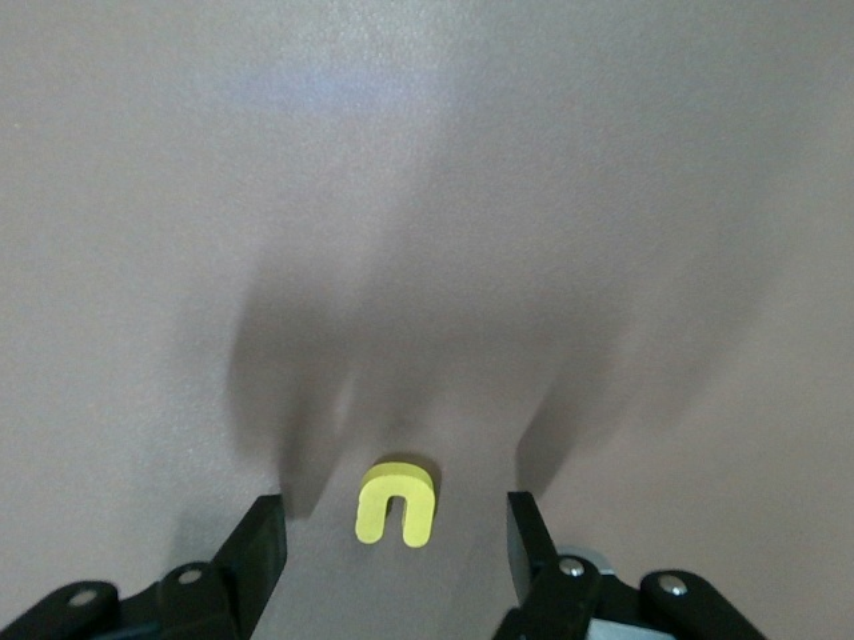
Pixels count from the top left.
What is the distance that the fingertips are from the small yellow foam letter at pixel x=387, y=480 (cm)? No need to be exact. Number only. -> 2
